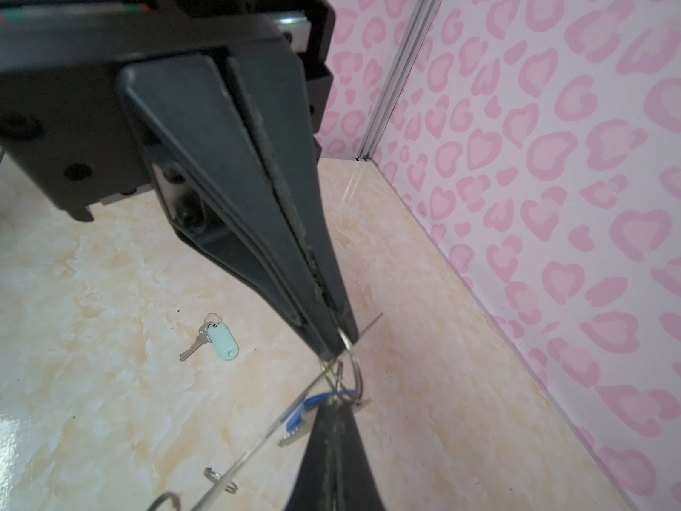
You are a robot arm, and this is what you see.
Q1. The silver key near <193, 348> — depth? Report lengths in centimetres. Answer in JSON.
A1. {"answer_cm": 32.5}

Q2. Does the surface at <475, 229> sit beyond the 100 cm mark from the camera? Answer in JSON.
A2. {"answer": false}

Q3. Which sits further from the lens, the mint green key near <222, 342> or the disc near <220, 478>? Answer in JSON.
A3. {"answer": "mint green key"}

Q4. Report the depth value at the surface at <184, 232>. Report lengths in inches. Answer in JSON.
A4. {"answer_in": 4.0}

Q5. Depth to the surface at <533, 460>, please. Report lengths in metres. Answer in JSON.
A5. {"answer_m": 0.387}

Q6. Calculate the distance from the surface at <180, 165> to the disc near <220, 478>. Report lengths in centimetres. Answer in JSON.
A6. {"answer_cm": 29.7}

